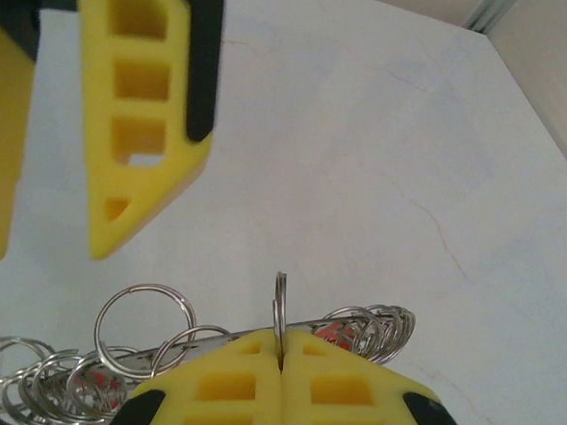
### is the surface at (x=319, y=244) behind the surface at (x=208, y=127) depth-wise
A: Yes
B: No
A

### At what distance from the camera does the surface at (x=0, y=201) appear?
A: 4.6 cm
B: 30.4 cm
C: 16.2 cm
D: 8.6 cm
D

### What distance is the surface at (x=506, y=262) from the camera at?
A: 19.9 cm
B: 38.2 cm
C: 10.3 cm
B

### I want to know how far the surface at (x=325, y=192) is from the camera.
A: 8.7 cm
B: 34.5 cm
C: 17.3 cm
B

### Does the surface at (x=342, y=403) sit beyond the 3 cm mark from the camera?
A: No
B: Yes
B

